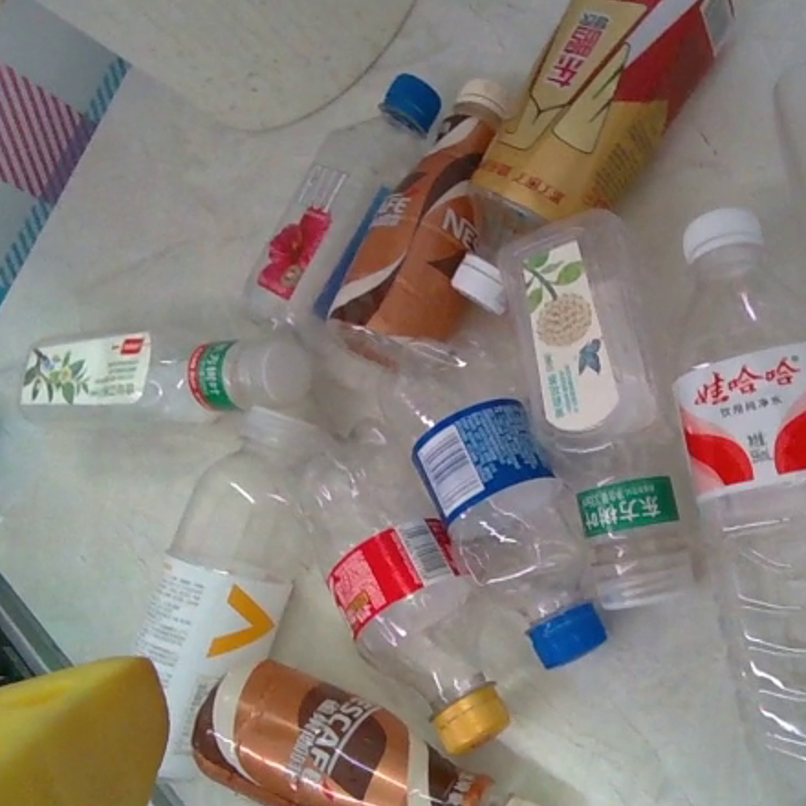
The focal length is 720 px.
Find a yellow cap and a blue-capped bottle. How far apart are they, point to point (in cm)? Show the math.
Yellow cap: pixel (475, 720), depth ≈ 29.4 cm
Blue-capped bottle: pixel (495, 491), depth ≈ 30.0 cm
Offset in the image plane ≈ 9.4 cm
Depth offset = 30.0 - 29.4 = 0.6 cm
Distance = √(offset in the image plane² + depth offset²) = √(9.4² + 0.6²) = 9.4 cm
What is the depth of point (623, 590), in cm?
28.5
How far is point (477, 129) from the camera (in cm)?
37.8
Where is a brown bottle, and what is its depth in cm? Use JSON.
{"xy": [295, 744], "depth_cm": 30.8}
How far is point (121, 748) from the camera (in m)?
0.084
